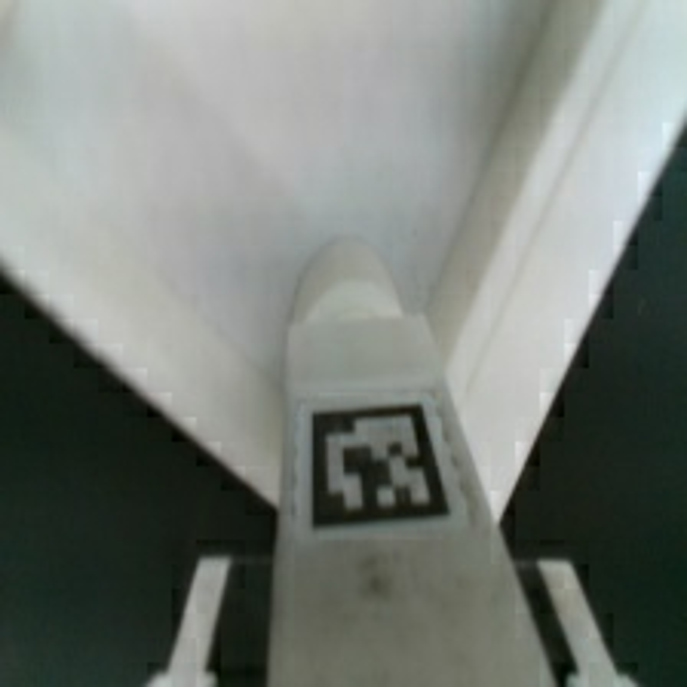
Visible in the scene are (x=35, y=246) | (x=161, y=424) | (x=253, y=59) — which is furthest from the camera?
(x=161, y=424)

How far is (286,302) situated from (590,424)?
105 mm

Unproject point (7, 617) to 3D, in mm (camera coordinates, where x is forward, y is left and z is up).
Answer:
(158, 112, -52)

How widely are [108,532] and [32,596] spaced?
2.9 cm

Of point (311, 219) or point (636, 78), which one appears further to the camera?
point (311, 219)

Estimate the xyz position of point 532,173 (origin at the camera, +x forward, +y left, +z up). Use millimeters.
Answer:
(118, -45, 22)

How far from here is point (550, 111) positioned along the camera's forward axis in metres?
0.119

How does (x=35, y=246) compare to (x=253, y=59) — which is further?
(x=253, y=59)

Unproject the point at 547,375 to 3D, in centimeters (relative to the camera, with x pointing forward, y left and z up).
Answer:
(12.8, -5.2, -0.6)

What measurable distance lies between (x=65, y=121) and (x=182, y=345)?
0.153ft

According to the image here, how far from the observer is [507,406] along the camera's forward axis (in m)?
0.128

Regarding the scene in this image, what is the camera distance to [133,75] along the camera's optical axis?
0.128m

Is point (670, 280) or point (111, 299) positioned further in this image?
point (670, 280)

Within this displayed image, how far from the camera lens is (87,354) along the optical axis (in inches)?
5.67

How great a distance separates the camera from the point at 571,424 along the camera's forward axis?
0.164 metres

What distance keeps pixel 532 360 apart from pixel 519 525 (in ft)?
0.183

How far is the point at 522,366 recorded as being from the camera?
12.7cm

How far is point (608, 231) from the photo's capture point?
4.78 inches

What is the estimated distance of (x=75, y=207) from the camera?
5.01 inches

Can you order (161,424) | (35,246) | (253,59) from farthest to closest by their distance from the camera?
1. (161,424)
2. (253,59)
3. (35,246)

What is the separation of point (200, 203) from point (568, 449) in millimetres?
127

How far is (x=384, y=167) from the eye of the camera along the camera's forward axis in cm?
13.9
